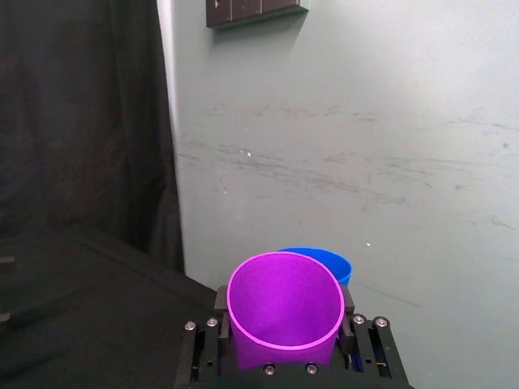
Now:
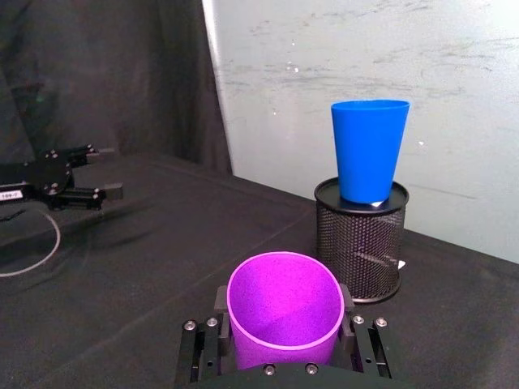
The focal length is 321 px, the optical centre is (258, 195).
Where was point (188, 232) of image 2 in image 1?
[101, 359]
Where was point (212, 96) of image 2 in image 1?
[163, 167]
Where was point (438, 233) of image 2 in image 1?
hidden
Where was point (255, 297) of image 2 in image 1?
moved
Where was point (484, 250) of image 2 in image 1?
[431, 360]
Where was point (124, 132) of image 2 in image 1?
[57, 203]
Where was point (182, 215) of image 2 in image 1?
[99, 331]
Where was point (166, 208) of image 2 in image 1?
[83, 317]
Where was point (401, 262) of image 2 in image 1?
out of view
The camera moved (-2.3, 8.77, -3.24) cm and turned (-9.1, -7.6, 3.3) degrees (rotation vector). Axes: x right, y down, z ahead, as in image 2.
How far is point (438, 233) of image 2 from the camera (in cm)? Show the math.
Same point in image 1: hidden, so can't triangulate
Depth ~ 66.4 cm
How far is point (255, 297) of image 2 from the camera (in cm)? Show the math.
Same point in image 1: it moved, so can't triangulate
Depth ~ 16.7 cm
